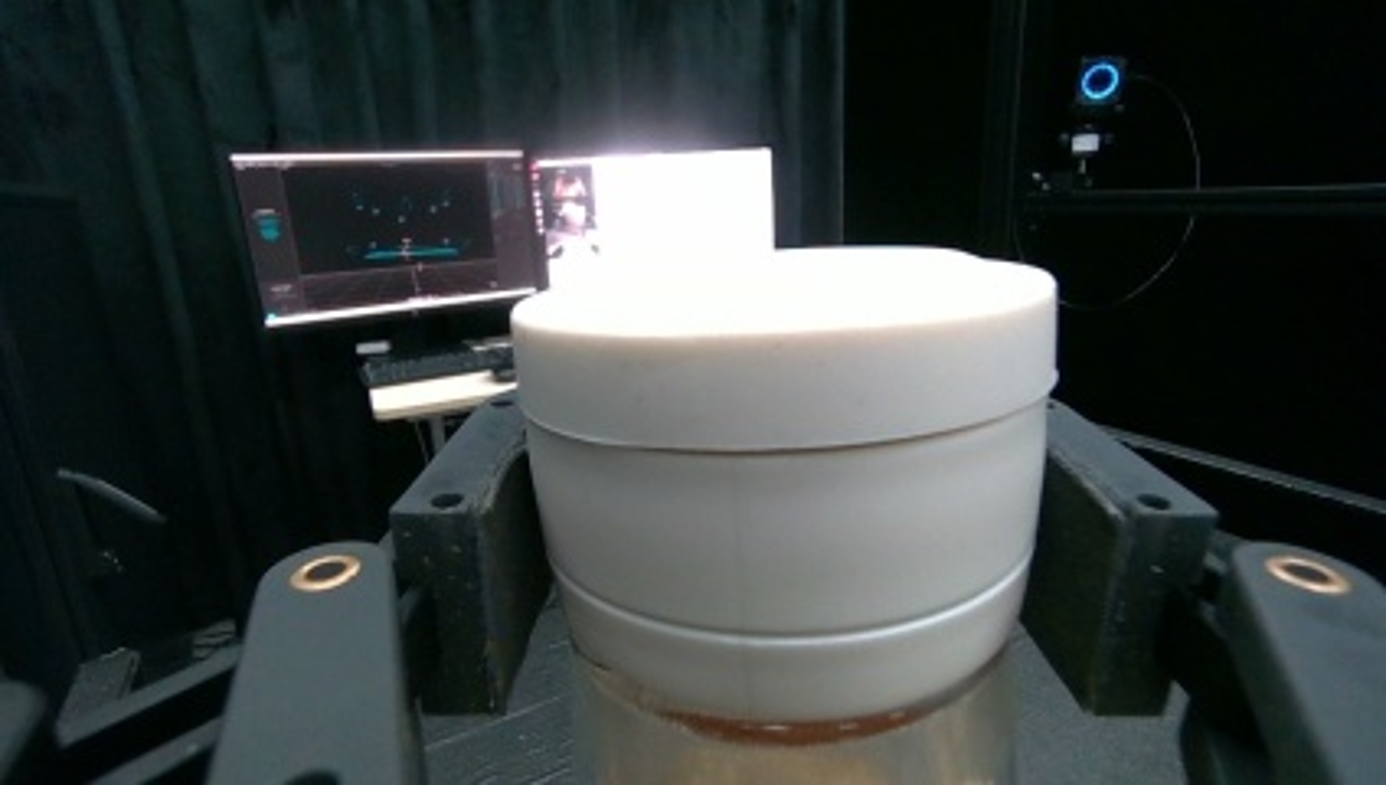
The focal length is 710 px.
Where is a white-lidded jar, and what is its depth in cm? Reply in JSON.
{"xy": [782, 400], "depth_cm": 5.7}
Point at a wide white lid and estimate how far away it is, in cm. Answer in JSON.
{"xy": [825, 348], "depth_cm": 5.6}
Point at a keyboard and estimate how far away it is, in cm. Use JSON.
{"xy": [390, 367], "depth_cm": 149.1}
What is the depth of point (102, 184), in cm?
146.0
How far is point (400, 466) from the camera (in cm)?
182.8
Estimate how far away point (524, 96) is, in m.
1.70
